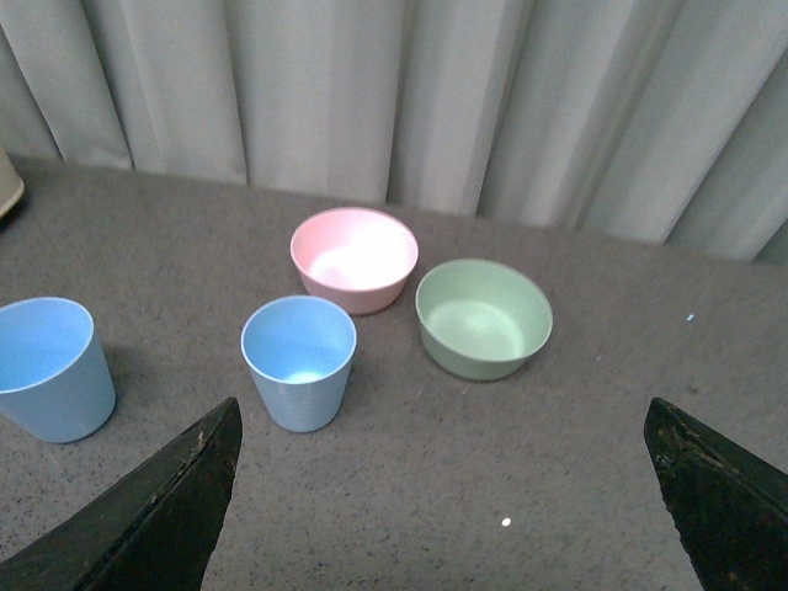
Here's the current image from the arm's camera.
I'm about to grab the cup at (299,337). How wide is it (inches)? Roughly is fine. 3in
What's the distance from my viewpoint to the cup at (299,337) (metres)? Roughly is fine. 0.38m
